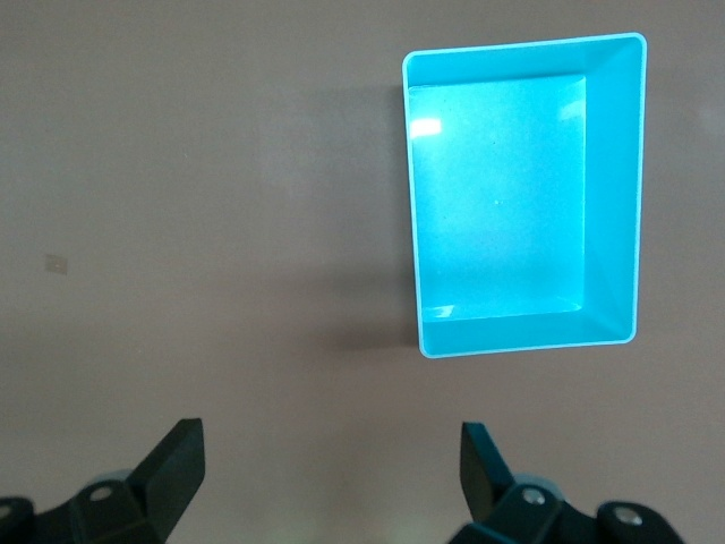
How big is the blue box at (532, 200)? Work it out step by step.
True size ≈ 31.8 cm
Endpoints: (523, 43), (542, 347)
Apparent size = √((542 - 523)² + (347 - 43)²) = 305 px
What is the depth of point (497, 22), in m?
0.513
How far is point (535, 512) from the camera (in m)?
0.098
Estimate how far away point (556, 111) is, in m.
0.530
